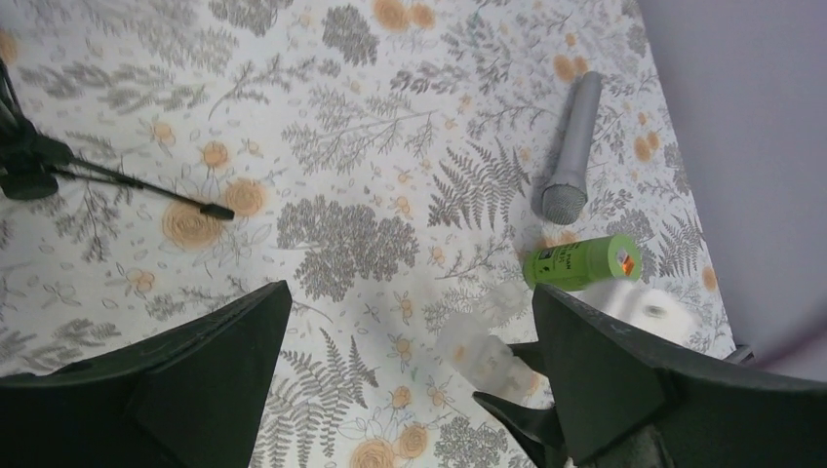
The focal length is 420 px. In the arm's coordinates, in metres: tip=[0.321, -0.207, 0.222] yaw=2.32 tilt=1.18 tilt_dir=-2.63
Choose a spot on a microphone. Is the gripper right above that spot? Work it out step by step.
Microphone: at (564, 192)
Going straight down, the gripper lands at: (276, 318)
Gap right in the image ≈ 0.291 m
Gap up in the image ≈ 0.145 m
Image right, in the arm's axes = (cos(yaw), sin(yaw)) = (cos(2.32), sin(2.32)) = (-0.681, 0.732)
Image up, in the arm's axes = (-sin(yaw), cos(yaw)) = (-0.732, -0.681)
Move = gap right × image right + gap up × image up = 0.291 × (-0.681, 0.732) + 0.145 × (-0.732, -0.681) = (-0.304, 0.114) m
Goal = tip + move = (0.321, -0.207) + (-0.304, 0.114) = (0.017, -0.093) m
Distance to move = √((-0.304)² + 0.114²) = 0.325 m
Lined up (within 0.02 m)? 0.325 ≥ 0.02, so no
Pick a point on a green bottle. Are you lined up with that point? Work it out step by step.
Green bottle: at (570, 265)
Going straight down, the gripper lands at: (276, 318)
Gap right in the image ≈ 0.261 m
Gap up in the image ≈ 0.056 m
Image right, in the arm's axes = (cos(yaw), sin(yaw)) = (cos(2.32), sin(2.32)) = (-0.681, 0.732)
Image up, in the arm's axes = (-sin(yaw), cos(yaw)) = (-0.732, -0.681)
Move = gap right × image right + gap up × image up = 0.261 × (-0.681, 0.732) + 0.056 × (-0.732, -0.681) = (-0.219, 0.153) m
Goal = tip + move = (0.321, -0.207) + (-0.219, 0.153) = (0.102, -0.054) m
Distance to move = √((-0.219)² + 0.153²) = 0.267 m
Lined up (within 0.02 m)? 0.267 ≥ 0.02, so no
